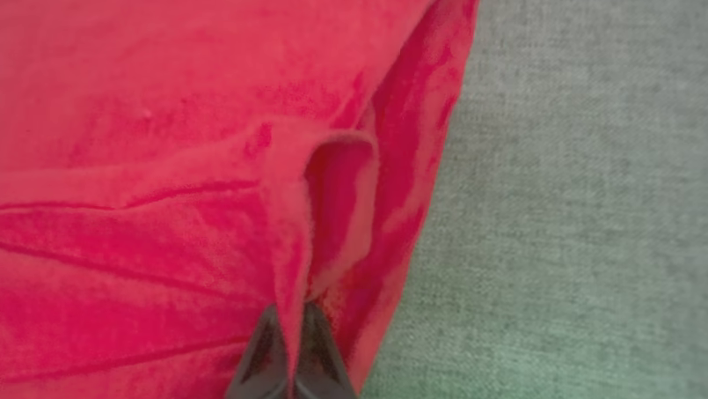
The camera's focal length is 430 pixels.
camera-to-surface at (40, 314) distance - 96 millimeters
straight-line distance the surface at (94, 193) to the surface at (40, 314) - 34 millimeters
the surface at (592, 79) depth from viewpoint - 117 millimeters
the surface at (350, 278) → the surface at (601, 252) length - 54 millimeters
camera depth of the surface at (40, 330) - 95 millimeters
